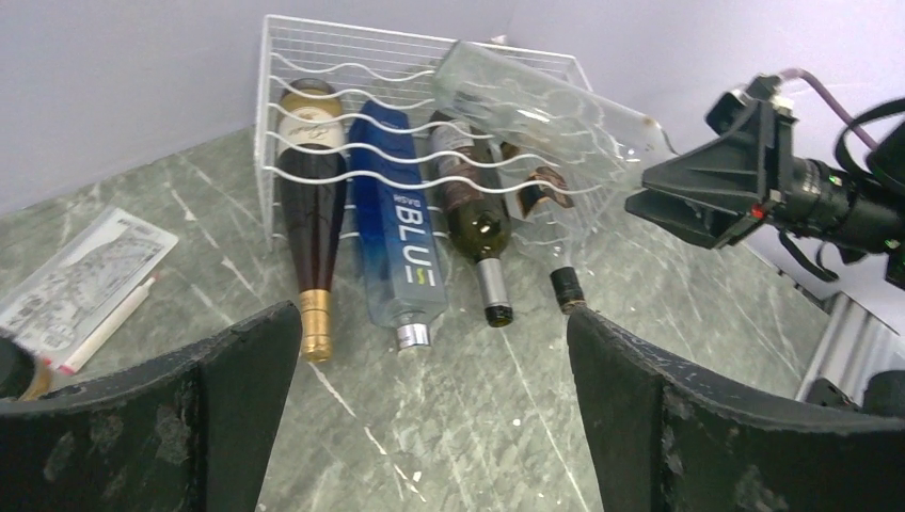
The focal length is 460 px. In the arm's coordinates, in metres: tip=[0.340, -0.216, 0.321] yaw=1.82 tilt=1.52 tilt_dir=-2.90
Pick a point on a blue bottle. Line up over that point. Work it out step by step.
Blue bottle: pixel (400, 228)
Spot straight below the gripper: (359, 485)
Gap right in the picture ≈ 0.007 m
Gap up in the picture ≈ 0.220 m
Picture right, in the arm's axes = (cos(yaw), sin(yaw)) = (cos(1.82), sin(1.82)) = (-0.247, 0.969)
Picture up, in the arm's axes = (-sin(yaw), cos(yaw)) = (-0.969, -0.247)
Move = gap right × picture right + gap up × picture up = 0.007 × (-0.247, 0.969) + 0.220 × (-0.969, -0.247) = (-0.215, -0.048) m
Target = tip + move = (0.340, -0.216) + (-0.215, -0.048) = (0.125, -0.264) m
Distance to move = √((-0.215)² + (-0.048)²) = 0.220 m
Lined up before moving (within 0.02 m)? 0.220 ≥ 0.02, so no
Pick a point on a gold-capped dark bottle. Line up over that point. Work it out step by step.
Gold-capped dark bottle: pixel (311, 213)
Spot straight below the gripper: (359, 485)
Gap right in the picture ≈ -0.084 m
Gap up in the picture ≈ 0.234 m
Picture right, in the arm's axes = (cos(yaw), sin(yaw)) = (cos(1.82), sin(1.82)) = (-0.247, 0.969)
Picture up, in the arm's axes = (-sin(yaw), cos(yaw)) = (-0.969, -0.247)
Move = gap right × picture right + gap up × picture up = -0.084 × (-0.247, 0.969) + 0.234 × (-0.969, -0.247) = (-0.206, -0.139) m
Target = tip + move = (0.340, -0.216) + (-0.206, -0.139) = (0.134, -0.355) m
Distance to move = √((-0.206)² + (-0.139)²) = 0.249 m
Lined up before moving (within 0.02 m)? 0.249 ≥ 0.02, so no
